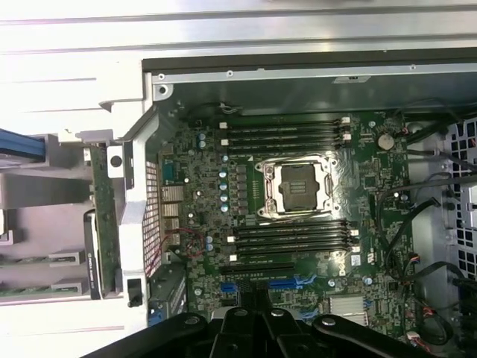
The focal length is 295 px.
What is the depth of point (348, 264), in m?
0.36
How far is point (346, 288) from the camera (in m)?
0.36
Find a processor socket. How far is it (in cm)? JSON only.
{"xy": [294, 186], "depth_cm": 36.0}
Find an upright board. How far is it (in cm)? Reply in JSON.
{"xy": [101, 217], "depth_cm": 30.3}
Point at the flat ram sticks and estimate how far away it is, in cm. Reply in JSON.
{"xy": [26, 261], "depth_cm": 35.6}
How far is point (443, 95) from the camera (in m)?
0.30
